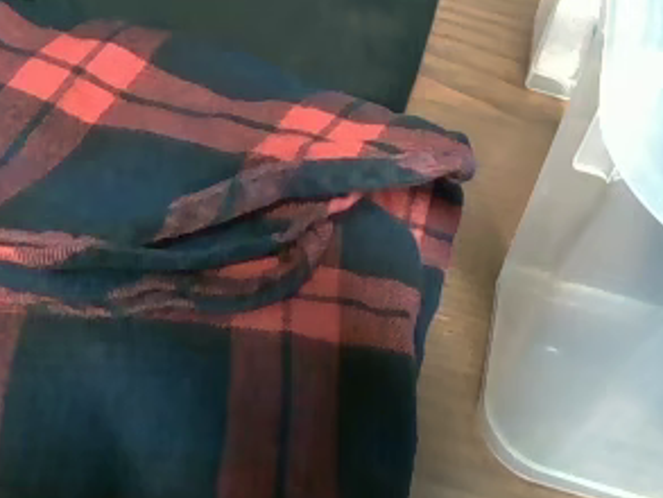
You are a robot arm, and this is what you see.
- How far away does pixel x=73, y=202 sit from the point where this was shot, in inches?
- 7.7 inches from the camera.
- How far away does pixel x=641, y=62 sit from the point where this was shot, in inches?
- 4.6 inches from the camera.
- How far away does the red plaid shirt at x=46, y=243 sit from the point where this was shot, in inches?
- 7.3 inches from the camera.
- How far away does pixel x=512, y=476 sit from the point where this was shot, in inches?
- 8.5 inches from the camera.
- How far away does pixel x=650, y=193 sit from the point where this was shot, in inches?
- 4.4 inches from the camera.
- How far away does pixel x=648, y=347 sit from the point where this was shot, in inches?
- 6.3 inches from the camera.
